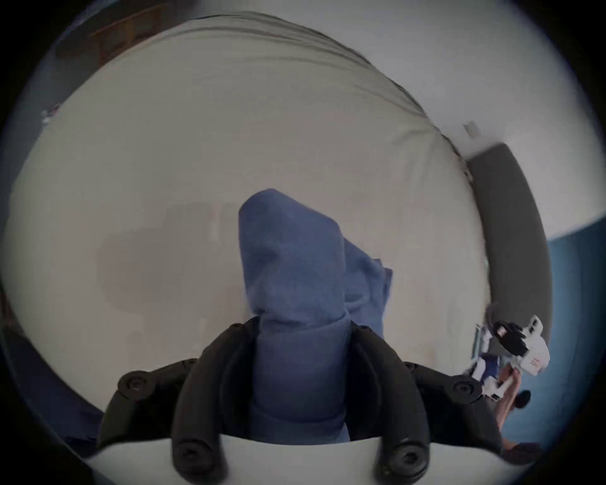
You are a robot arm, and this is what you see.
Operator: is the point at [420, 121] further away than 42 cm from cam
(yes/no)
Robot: Yes.
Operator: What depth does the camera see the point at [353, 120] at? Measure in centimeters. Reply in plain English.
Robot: Looks like 33 cm.
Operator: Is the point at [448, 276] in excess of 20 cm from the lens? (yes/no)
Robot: Yes.
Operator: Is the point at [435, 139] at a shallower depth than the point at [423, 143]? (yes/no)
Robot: No.
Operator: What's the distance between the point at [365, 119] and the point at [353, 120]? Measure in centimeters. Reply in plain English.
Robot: I get 6 cm.
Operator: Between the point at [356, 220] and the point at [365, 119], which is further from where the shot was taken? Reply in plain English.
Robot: The point at [365, 119] lies farther out.
